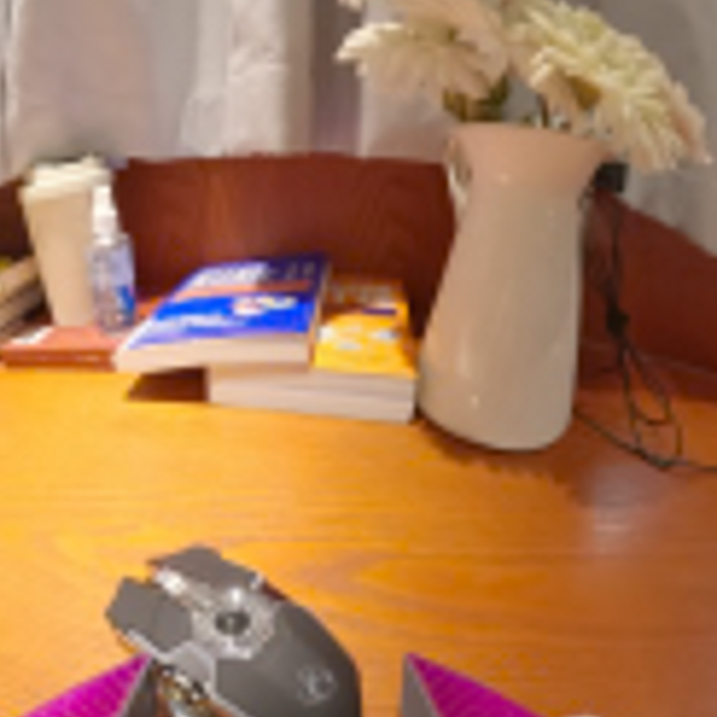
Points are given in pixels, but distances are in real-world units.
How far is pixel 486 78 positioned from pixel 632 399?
0.34 metres

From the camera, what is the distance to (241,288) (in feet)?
1.48

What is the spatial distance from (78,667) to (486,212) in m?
0.35

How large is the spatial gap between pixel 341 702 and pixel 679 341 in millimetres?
601

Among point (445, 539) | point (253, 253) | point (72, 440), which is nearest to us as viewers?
point (445, 539)

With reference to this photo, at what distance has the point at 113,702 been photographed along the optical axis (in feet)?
0.33

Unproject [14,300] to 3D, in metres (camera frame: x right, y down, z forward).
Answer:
(-0.350, -0.079, 0.445)

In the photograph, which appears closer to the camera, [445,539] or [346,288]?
[445,539]

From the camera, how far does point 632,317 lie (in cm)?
55.1

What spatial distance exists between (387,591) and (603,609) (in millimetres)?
124

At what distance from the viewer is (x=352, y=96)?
44.1cm

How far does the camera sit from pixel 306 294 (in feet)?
1.40

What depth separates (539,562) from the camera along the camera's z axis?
26.0cm

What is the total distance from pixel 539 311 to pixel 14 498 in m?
0.36

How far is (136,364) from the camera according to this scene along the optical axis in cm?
35.7

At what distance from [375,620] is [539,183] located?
0.27m

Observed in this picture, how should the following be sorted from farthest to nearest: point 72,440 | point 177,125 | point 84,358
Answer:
point 177,125 → point 84,358 → point 72,440

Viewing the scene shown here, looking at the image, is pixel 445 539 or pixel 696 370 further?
pixel 696 370

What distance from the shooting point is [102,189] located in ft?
1.24

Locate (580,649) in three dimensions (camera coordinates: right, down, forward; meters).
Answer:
(0.119, 0.135, 0.207)

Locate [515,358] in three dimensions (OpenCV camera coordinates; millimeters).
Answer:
(106, -4, 332)

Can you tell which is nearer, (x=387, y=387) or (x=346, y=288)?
(x=387, y=387)

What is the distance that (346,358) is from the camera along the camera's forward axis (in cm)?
37.5
